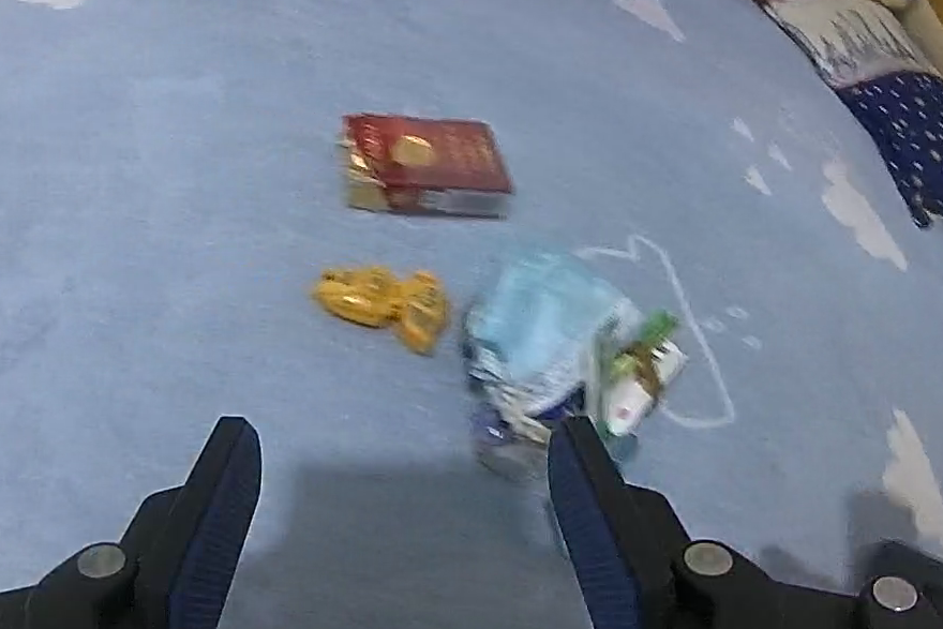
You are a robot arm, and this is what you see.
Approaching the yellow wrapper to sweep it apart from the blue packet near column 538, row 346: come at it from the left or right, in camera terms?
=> right
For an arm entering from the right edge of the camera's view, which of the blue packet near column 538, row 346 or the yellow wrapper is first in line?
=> the blue packet
